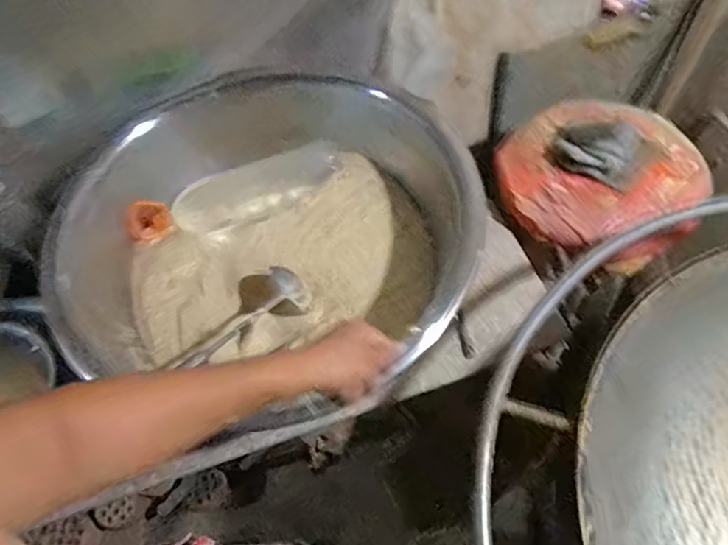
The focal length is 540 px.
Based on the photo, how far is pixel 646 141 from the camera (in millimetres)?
851

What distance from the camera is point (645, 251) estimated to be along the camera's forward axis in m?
0.878

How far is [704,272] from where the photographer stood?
0.603m

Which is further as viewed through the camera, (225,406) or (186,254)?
(186,254)

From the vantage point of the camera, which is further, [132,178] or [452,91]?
[452,91]

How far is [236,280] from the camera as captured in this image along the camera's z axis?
34.21 inches

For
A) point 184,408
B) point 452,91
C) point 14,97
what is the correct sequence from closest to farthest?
point 184,408, point 14,97, point 452,91

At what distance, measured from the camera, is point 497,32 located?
0.983 m

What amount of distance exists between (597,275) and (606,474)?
1.573 ft

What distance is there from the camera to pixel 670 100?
1.147 meters

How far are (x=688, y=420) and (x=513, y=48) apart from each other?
2.465 ft

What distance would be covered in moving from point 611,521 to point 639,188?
544mm

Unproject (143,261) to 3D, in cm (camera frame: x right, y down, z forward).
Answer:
(-35.6, -1.7, 86.4)

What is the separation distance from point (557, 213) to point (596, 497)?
492mm

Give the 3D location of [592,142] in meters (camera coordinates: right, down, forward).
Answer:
(0.362, -0.207, 0.851)

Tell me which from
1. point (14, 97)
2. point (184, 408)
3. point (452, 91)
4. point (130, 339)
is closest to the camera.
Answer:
point (184, 408)

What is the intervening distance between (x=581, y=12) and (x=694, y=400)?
2.542 feet

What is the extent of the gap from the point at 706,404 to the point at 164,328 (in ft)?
2.367

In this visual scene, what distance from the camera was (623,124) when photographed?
86.3 centimetres

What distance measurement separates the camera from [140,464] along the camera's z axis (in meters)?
0.429

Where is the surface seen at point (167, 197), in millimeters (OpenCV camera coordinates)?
(-337, -128, 919)

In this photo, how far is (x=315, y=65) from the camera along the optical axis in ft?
2.969

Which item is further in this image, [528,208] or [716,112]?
[716,112]
